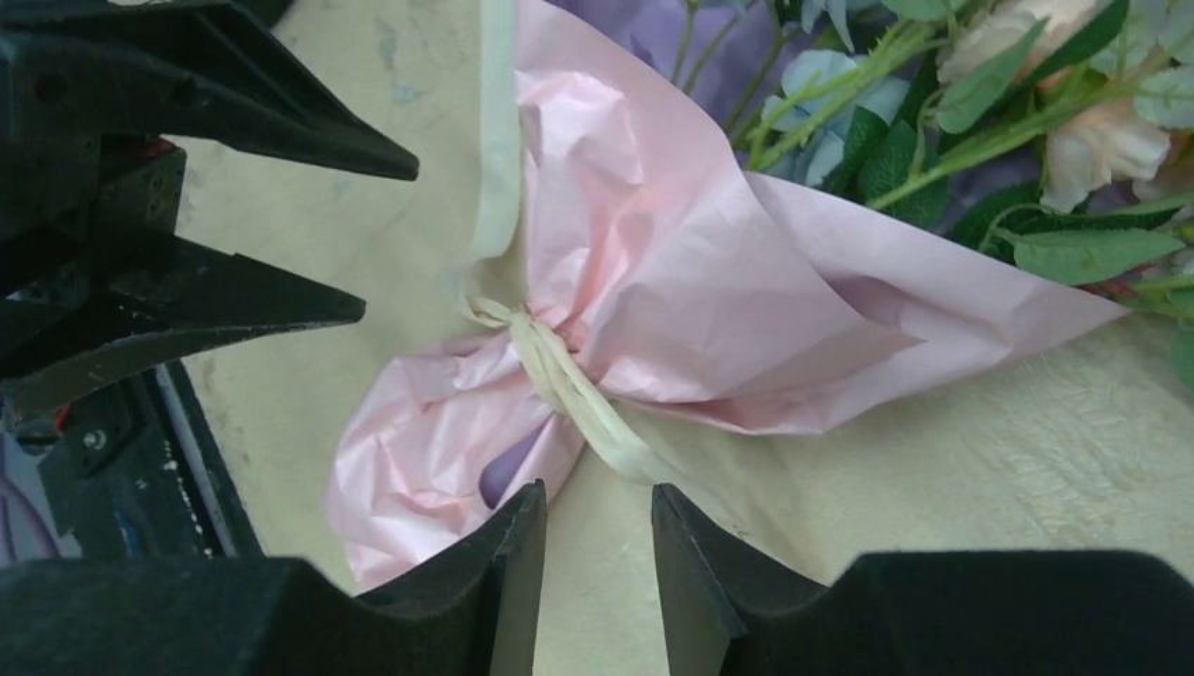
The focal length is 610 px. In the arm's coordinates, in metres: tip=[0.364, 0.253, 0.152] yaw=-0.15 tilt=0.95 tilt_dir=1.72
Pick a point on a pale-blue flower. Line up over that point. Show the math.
Pale-blue flower: pixel (818, 64)
Where the gripper would land: (719, 469)
Error right in the picture ~ 0.056 m
Error up in the picture ~ 0.152 m
Picture right, in the arm's axes = (cos(yaw), sin(yaw)) = (cos(-0.15), sin(-0.15)) = (0.989, -0.149)
Picture up, in the arm's axes = (-sin(yaw), cos(yaw)) = (0.149, 0.989)
Move = error right * picture right + error up * picture up = 0.056 * (0.989, -0.149) + 0.152 * (0.149, 0.989) = (0.078, 0.142) m
Target = tip + move = (0.364, 0.253) + (0.078, 0.142) = (0.442, 0.395) m
Distance to move = sqrt(0.078**2 + 0.142**2) = 0.162 m
Already lined up (within 0.02 m)? 0.162 >= 0.02, so no
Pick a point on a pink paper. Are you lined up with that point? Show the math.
Pink paper: pixel (752, 306)
Where the gripper would land: (719, 469)
Error right in the picture ~ 0.031 m
Error up in the picture ~ 0.053 m
Picture right, in the arm's axes = (cos(yaw), sin(yaw)) = (cos(-0.15), sin(-0.15)) = (0.989, -0.149)
Picture up, in the arm's axes = (-sin(yaw), cos(yaw)) = (0.149, 0.989)
Move = error right * picture right + error up * picture up = 0.031 * (0.989, -0.149) + 0.053 * (0.149, 0.989) = (0.039, 0.048) m
Target = tip + move = (0.364, 0.253) + (0.039, 0.048) = (0.403, 0.301) m
Distance to move = sqrt(0.039**2 + 0.048**2) = 0.062 m
Lined up (within 0.02 m)? 0.062 >= 0.02, so no
